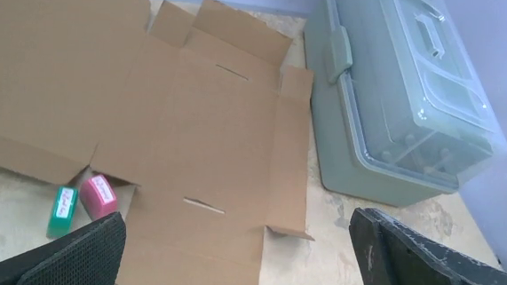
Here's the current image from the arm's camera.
What's the along-axis gap between the gripper tips and the cardboard at (35, 81)?
A. 56 centimeters B. 30 centimeters C. 104 centimeters

B. 30 centimeters

Need depth of the box at (409, 134) from the camera.
A. 26 centimeters B. 49 centimeters

B. 49 centimeters

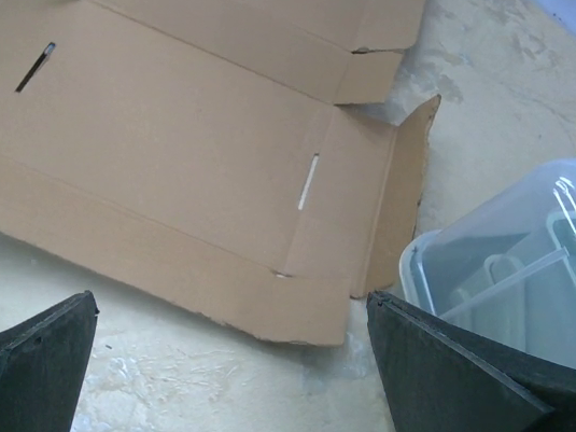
What's the along-axis gap between the gripper tips and the cardboard at (160, 166)?
A. 21 centimeters B. 5 centimeters C. 13 centimeters D. 8 centimeters

A. 21 centimeters

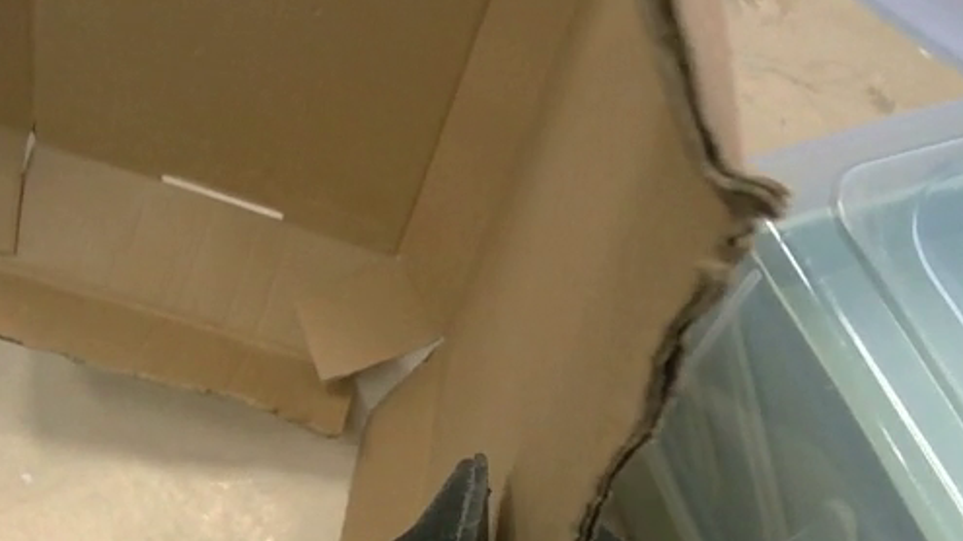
What's the along-axis gap between the gripper tips and the cardboard at (308, 84)?
A. 24 centimeters B. 44 centimeters

A. 24 centimeters

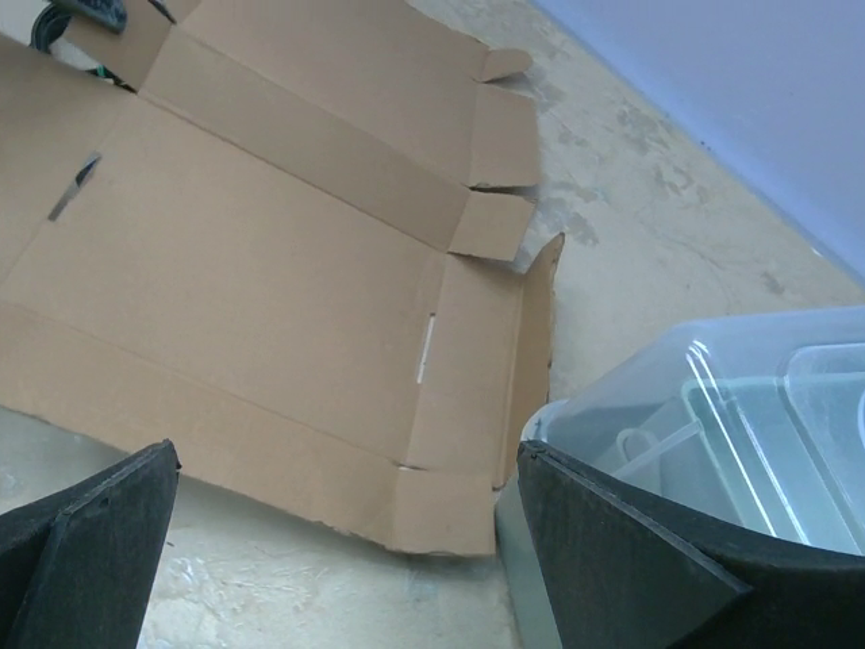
What's the along-axis gap between the gripper tips and the cardboard at (258, 307)?
A. 6 centimeters B. 19 centimeters C. 11 centimeters D. 4 centimeters

B. 19 centimeters

